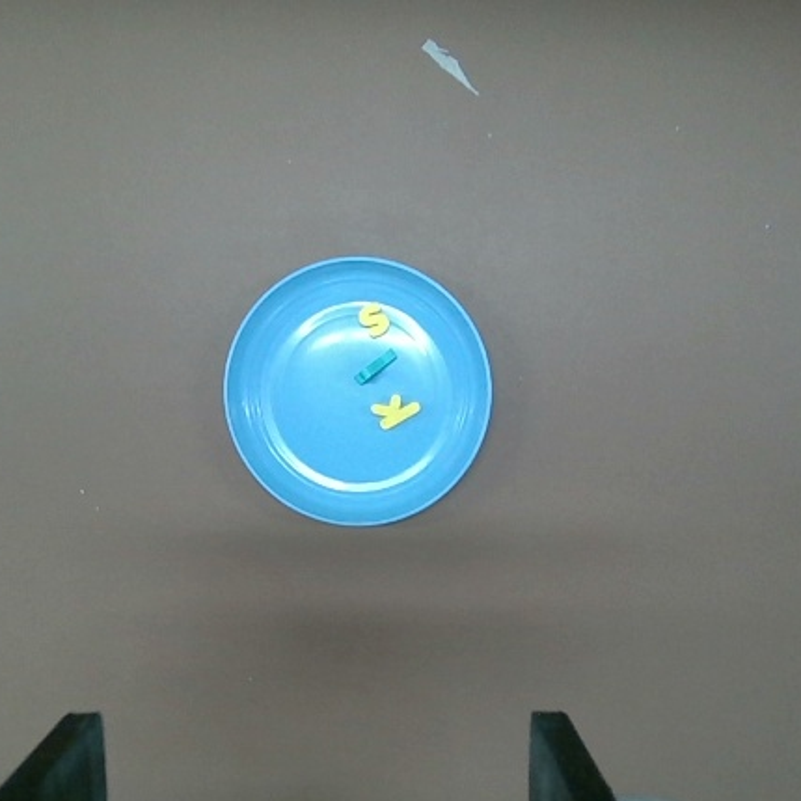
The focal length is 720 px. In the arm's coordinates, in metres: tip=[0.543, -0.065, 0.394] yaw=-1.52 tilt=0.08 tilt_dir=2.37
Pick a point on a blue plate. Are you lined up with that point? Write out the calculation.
Blue plate: pixel (304, 420)
Spot straight below the gripper: (381, 464)
Offset right in the image ≈ -0.058 m
Offset up in the image ≈ 0.035 m
Image right, in the arm's axes = (cos(yaw), sin(yaw)) = (cos(-1.52), sin(-1.52)) = (0.051, -0.999)
Image up, in the arm's axes = (-sin(yaw), cos(yaw)) = (0.999, 0.051)
Move = offset right · image right + offset up · image up = -0.058 · (0.051, -0.999) + 0.035 · (0.999, 0.051) = (0.032, 0.060) m
New position = tip + move = (0.543, -0.065) + (0.032, 0.060) = (0.575, -0.005) m
Distance to move = √(0.032² + 0.060²) = 0.068 m
Lined up (within 0.02 m)? 0.068 ≥ 0.02, so no
